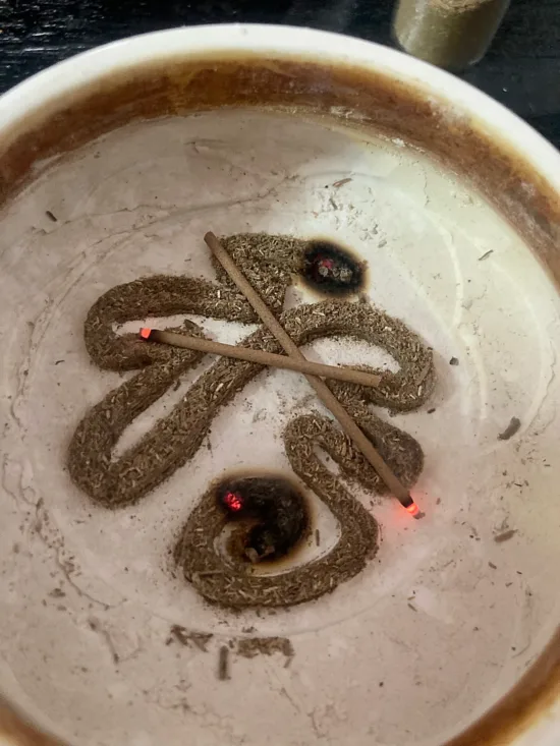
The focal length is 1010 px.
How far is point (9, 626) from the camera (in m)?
0.189
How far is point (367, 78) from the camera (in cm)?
21.0
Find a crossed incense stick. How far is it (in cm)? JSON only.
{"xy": [291, 363], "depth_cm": 21.7}
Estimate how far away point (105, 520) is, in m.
0.209
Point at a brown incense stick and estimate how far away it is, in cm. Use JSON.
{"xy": [313, 380], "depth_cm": 21.9}
